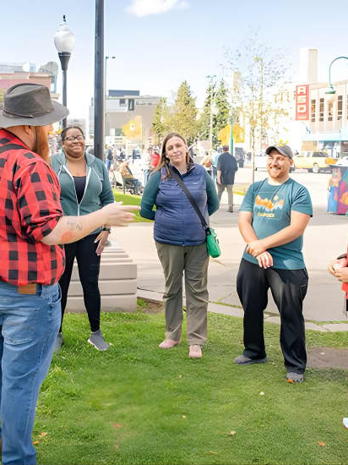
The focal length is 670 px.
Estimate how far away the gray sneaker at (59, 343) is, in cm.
564.8
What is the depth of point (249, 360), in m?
5.496
